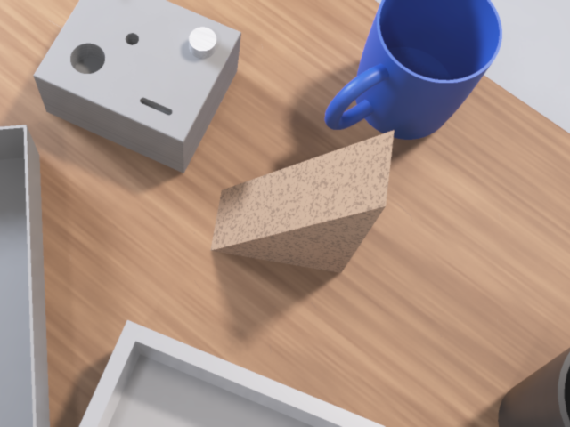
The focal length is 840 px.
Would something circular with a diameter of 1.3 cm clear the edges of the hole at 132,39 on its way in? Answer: Nope
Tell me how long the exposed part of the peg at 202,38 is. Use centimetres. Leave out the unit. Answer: 0.9
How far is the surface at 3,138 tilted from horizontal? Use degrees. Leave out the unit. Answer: 90
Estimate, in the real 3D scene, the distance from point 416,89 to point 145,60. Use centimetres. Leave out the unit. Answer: 16.1
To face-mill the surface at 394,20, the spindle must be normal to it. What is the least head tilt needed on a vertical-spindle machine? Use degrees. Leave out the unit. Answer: 88
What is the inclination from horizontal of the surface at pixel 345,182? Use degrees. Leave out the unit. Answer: 57
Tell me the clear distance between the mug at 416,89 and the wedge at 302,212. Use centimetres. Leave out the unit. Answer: 3.8
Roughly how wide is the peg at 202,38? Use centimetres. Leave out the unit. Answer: 1.6
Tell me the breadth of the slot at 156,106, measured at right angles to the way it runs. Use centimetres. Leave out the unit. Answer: 0.4
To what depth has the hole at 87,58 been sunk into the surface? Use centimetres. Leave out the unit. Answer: 1.7
